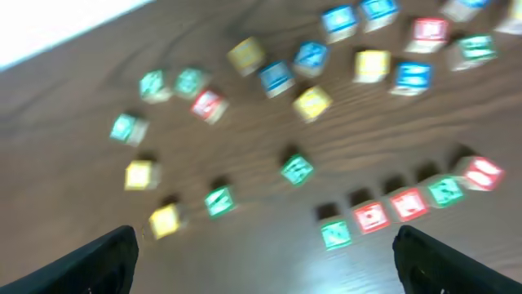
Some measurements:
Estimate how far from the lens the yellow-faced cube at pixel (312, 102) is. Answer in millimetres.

Around 331mm

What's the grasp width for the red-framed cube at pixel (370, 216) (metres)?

Around 0.034m

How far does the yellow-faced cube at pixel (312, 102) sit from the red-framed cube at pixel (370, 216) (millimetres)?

Around 152mm

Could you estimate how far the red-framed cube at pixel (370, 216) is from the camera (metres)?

Around 0.308m

